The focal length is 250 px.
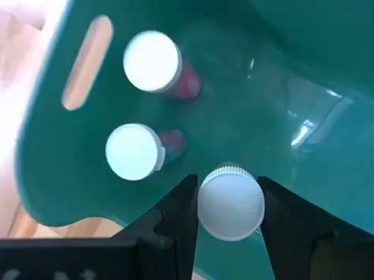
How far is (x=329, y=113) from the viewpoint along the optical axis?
0.151m

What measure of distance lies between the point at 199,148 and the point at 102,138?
6.3 cm

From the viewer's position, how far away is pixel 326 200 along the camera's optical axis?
156 mm

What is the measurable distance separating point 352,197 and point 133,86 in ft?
0.509

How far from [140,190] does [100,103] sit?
0.199 ft

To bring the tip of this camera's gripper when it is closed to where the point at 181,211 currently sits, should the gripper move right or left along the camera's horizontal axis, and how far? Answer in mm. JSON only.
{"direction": "left", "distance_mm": 20}

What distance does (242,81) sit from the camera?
163 mm

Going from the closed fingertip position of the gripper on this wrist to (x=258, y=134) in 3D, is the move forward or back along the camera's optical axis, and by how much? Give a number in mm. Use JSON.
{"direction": "forward", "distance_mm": 55}

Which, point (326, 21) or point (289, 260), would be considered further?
point (326, 21)

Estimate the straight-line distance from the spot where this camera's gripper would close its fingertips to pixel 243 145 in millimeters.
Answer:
64

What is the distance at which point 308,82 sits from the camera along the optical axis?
0.153 m

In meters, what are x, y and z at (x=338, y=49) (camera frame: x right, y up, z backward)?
(0.078, 0.047, -0.124)

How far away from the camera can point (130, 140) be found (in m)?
0.120

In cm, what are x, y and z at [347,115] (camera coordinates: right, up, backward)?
(9.9, 1.5, -14.9)

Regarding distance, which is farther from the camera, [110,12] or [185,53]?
[185,53]

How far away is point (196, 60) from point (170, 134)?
0.053 m

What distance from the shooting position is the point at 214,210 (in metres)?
0.097

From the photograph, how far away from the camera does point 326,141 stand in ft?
0.504

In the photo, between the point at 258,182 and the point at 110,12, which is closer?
the point at 258,182

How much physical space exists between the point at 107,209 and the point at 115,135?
0.142ft

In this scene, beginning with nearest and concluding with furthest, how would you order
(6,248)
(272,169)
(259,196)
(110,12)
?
1. (6,248)
2. (259,196)
3. (110,12)
4. (272,169)

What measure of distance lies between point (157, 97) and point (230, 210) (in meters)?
0.105

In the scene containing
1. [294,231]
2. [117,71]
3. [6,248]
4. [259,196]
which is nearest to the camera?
[6,248]

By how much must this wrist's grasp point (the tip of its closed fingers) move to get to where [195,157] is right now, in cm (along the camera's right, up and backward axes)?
(-1.2, 0.8, -6.7)

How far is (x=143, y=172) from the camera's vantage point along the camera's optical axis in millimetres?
120

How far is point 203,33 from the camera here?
0.167m

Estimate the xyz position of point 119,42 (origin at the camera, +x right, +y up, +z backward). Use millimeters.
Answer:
(-34, 50, -132)
